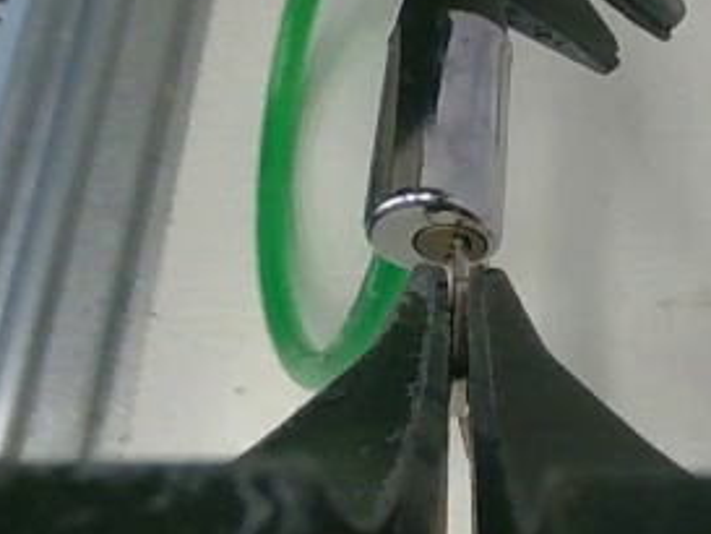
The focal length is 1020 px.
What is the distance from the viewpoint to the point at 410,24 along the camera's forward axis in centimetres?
17.1

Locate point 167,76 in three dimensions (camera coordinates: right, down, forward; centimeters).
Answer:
(-7.8, -8.0, 43.0)

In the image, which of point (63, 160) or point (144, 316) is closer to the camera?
point (144, 316)

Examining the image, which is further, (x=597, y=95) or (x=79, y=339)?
(x=79, y=339)

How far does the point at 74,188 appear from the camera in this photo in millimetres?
425

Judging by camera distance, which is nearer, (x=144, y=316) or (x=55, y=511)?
(x=55, y=511)

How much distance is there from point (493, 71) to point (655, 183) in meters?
0.201

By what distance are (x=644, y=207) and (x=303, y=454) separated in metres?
0.287

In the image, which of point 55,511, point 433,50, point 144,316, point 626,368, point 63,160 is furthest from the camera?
point 63,160

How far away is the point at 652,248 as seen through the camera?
34.3 centimetres

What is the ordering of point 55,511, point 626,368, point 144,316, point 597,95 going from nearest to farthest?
1. point 55,511
2. point 626,368
3. point 597,95
4. point 144,316

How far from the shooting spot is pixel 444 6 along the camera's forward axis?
0.169 meters

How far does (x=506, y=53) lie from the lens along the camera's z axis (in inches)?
6.79

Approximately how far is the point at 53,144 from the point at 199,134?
67mm

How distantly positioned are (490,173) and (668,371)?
197mm

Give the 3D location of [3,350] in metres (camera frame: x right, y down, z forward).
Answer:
(-0.134, 0.031, 0.410)

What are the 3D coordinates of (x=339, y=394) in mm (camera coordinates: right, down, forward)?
(-1, 12, 99)

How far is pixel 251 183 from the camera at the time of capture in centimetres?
39.6

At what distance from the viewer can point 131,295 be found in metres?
0.401

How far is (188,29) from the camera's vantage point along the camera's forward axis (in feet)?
1.425

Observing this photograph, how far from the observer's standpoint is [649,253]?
0.342 metres

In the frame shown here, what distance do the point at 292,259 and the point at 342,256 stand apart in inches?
0.74
